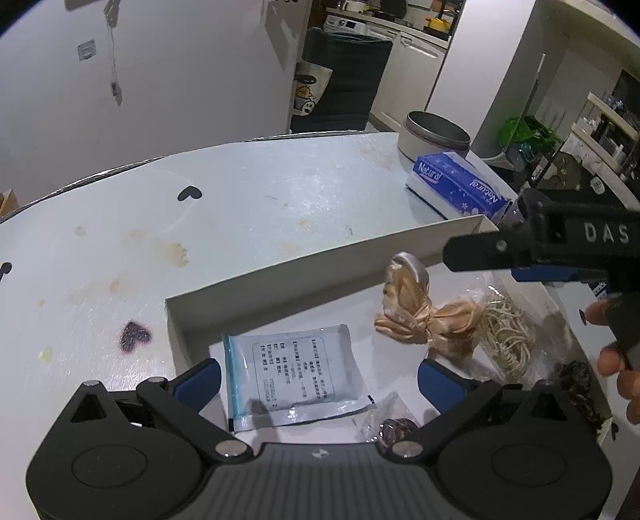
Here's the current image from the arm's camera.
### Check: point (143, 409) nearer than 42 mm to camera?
no

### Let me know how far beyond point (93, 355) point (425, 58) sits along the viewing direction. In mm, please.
1193 mm

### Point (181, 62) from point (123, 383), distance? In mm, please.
909 mm

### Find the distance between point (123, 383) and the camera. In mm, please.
181 mm

